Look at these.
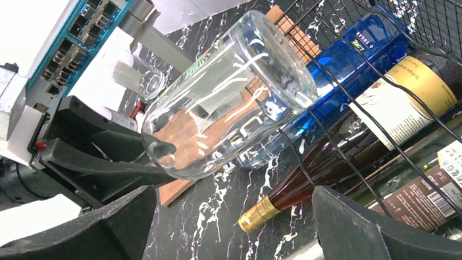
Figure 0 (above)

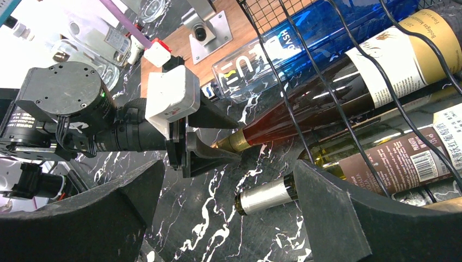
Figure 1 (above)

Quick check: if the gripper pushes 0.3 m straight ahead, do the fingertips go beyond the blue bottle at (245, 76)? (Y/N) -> Y
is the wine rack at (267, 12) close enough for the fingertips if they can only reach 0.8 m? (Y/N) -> Y
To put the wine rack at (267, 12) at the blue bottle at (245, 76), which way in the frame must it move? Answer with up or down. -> down
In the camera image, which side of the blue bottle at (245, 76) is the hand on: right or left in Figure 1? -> left
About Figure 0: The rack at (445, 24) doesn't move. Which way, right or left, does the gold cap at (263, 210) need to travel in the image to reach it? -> right
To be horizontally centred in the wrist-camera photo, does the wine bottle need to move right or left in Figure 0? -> left
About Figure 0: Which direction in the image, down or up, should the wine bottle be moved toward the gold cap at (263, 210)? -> down
